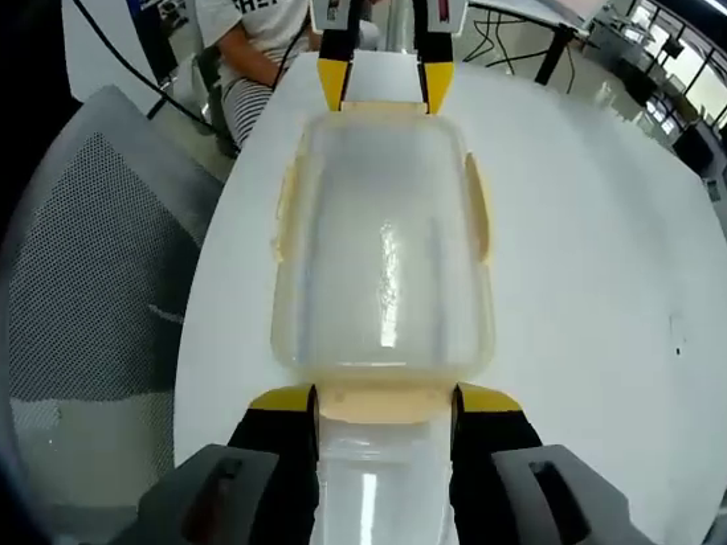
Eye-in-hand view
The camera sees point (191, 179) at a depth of 11 inches.
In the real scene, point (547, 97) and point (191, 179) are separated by 23 inches, point to point.
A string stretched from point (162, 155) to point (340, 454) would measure 14 inches.
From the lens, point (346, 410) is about 5 inches away.
